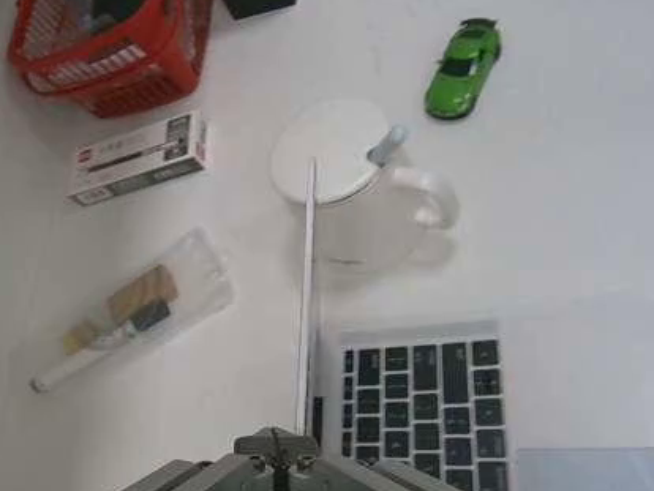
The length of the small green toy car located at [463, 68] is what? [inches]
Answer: Approximately 3.4 in.
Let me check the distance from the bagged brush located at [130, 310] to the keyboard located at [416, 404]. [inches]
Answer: Approximately 9.9 in.
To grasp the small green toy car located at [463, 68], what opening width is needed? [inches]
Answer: Approximately 1.5 in.
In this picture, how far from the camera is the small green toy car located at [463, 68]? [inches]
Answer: Approximately 18.4 in.
